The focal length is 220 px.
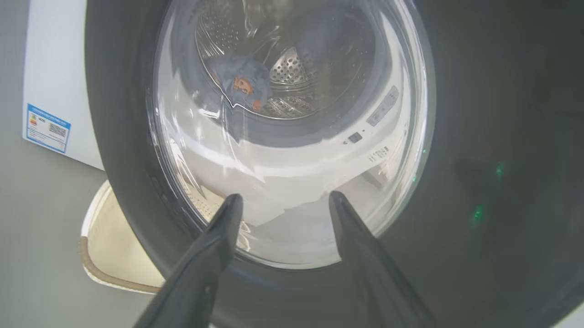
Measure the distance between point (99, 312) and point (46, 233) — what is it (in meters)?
0.170

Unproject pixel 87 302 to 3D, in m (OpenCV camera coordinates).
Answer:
(-0.353, 0.245, 0.367)

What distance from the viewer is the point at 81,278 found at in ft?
1.245

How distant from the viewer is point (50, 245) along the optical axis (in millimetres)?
373

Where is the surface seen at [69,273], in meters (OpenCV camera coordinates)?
(-0.390, 0.197, 0.371)

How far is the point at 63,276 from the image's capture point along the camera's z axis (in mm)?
364

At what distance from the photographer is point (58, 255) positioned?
37.3 cm

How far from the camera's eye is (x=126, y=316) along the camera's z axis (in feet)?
1.285

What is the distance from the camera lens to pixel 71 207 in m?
0.423

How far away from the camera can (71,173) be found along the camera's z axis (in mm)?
453

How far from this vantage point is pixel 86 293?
371mm

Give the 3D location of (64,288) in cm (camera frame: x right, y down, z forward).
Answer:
(-38.6, 21.6, 35.5)

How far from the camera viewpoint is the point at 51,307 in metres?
0.332
